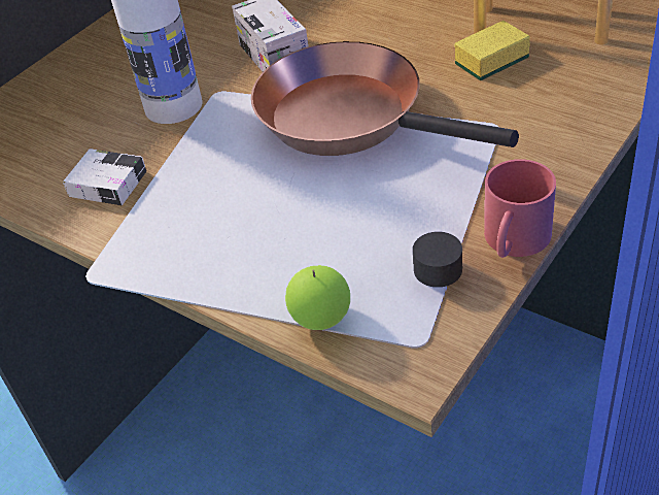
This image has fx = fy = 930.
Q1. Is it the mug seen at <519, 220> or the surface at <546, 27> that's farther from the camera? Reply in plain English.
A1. Looking at the mug seen at <519, 220> and the surface at <546, 27>, the one further back is the surface at <546, 27>.

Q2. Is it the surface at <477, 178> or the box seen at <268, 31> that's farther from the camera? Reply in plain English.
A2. Looking at the surface at <477, 178> and the box seen at <268, 31>, the one further back is the box seen at <268, 31>.

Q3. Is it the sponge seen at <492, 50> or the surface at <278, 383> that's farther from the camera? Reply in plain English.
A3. Looking at the sponge seen at <492, 50> and the surface at <278, 383>, the one further back is the surface at <278, 383>.

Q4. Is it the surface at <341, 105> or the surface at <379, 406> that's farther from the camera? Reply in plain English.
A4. Looking at the surface at <341, 105> and the surface at <379, 406>, the one further back is the surface at <341, 105>.

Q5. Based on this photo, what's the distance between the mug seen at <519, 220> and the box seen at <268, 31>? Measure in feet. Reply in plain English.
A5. The real-world distance between the mug seen at <519, 220> and the box seen at <268, 31> is approximately 1.8 ft.

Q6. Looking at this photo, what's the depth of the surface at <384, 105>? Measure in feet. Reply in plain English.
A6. Relative to the camera, the surface at <384, 105> sits at a depth of 4.4 ft.

